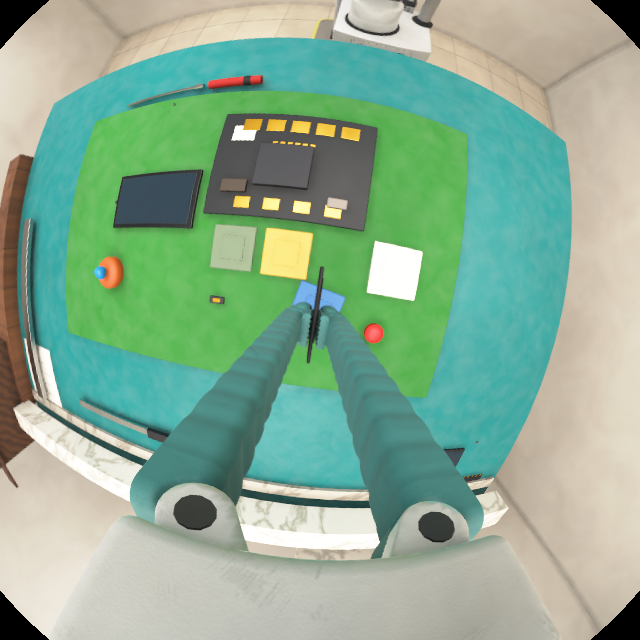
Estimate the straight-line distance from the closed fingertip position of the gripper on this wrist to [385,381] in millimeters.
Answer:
181

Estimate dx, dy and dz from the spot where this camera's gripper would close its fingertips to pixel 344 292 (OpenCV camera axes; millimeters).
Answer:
(52, -55, 149)

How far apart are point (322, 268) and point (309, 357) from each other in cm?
9.9

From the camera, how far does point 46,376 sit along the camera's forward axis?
1.604ft

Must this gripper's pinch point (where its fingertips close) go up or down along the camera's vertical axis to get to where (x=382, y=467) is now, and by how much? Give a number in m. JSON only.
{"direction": "down", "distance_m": 0.047}

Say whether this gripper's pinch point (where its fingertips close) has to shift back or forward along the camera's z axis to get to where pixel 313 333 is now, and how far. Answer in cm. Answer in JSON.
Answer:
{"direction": "back", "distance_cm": 2.6}

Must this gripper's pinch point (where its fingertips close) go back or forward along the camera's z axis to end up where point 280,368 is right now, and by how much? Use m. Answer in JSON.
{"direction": "back", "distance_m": 0.144}

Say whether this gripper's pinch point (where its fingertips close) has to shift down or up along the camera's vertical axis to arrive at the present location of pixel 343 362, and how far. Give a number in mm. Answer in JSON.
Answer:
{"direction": "down", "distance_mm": 23}

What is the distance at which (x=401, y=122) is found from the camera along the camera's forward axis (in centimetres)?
38.0

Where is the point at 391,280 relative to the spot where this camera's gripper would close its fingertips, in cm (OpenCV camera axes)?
(13.7, -7.7, 13.8)

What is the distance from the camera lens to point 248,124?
14.51 inches

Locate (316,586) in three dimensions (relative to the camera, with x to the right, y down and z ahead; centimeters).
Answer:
(-0.1, 3.8, 2.2)

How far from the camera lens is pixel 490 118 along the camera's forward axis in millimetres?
373

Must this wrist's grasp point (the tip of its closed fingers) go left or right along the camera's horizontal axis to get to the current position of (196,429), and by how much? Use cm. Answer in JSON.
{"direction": "left", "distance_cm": 3.2}

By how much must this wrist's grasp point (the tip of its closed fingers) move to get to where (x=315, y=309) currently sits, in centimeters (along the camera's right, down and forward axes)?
(0.3, -1.7, -3.2)

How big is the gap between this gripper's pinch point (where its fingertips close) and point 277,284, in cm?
17.4

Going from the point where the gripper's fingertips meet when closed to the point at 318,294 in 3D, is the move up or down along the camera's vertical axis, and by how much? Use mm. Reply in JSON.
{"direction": "up", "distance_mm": 32}

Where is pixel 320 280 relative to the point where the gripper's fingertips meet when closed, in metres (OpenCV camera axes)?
(0.008, -0.047, -0.038)
